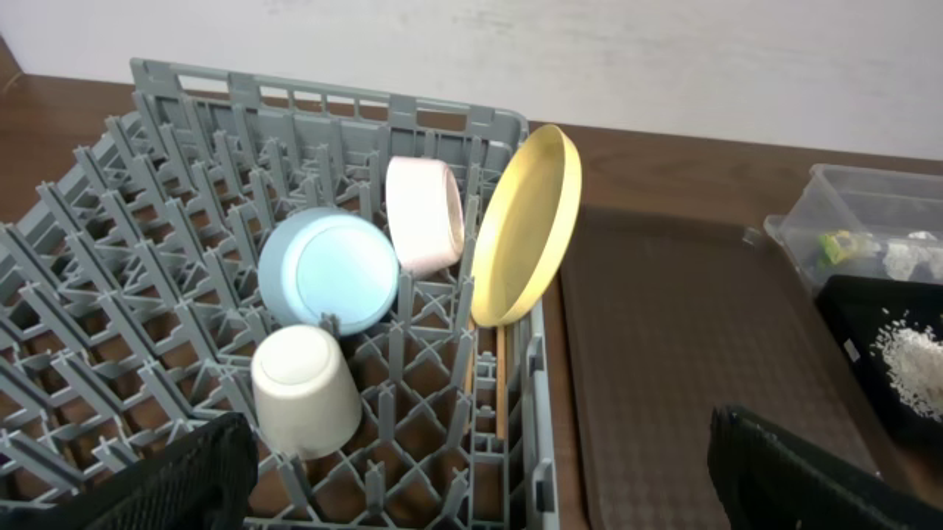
how far is the hand from the yellow plate near [525, 233] at the finger tips
1. 106 centimeters
2. 52 centimeters
3. 74 centimeters
4. 37 centimeters
4.

For alignment with the blue bowl near [329, 265], what lateral step should the arm take?
1. right 11 centimeters
2. left 11 centimeters
2.

I want to know how far the blue bowl near [329, 265] is from the camera.
1. 62 centimeters
2. 38 centimeters
2.

